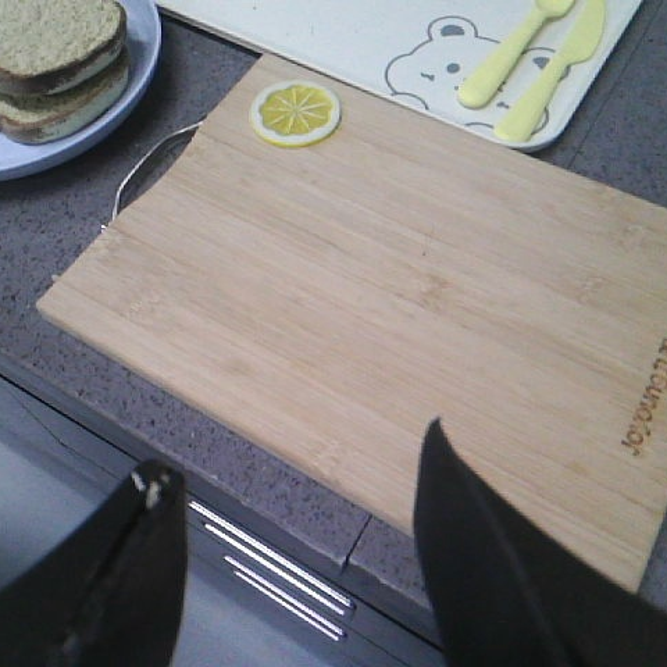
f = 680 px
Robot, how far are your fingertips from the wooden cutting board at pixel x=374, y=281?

About 27.3 centimetres

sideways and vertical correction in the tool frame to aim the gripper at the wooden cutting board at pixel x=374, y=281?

Right by 4.6 centimetres; down by 4.4 centimetres

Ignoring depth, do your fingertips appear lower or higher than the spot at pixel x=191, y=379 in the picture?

Lower

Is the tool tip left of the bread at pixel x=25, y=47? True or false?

False

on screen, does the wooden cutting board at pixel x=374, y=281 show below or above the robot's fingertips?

Above

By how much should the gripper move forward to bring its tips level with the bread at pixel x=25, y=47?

About 36.4 centimetres

